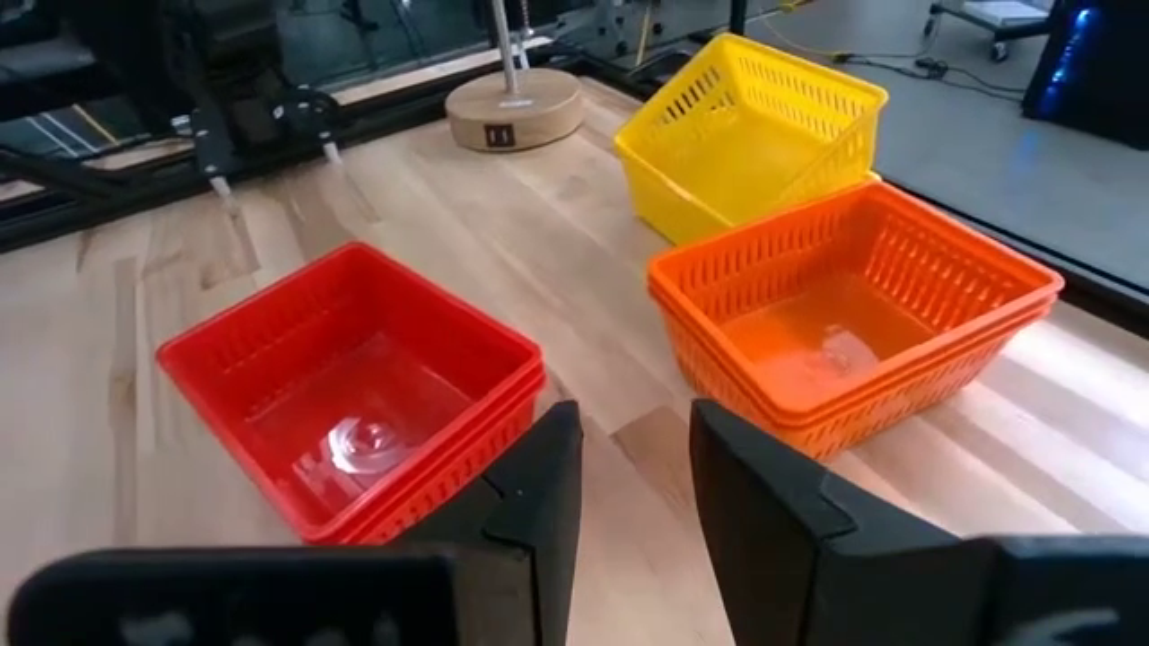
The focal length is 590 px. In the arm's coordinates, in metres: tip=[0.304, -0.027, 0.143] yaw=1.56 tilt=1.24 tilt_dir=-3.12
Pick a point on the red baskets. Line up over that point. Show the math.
Red baskets: at (350, 404)
Going straight down, the gripper lands: below the picture
Gap right in the picture ≈ -0.155 m
Gap up in the picture ≈ 0.147 m
Picture right, in the arm's axes = (cos(yaw), sin(yaw)) = (cos(1.56), sin(1.56)) = (0.011, 1.000)
Picture up, in the arm's axes = (-sin(yaw), cos(yaw)) = (-1.000, 0.011)
Move = gap right × picture right + gap up × picture up = -0.155 × (0.011, 1.000) + 0.147 × (-1.000, 0.011) = (-0.149, -0.153) m
Target = tip + move = (0.304, -0.027) + (-0.149, -0.153) = (0.155, -0.180) m
Length of the move = √((-0.149)² + (-0.153)²) = 0.214 m
Already lined up (within 0.02 m)? 0.214 ≥ 0.02, so no
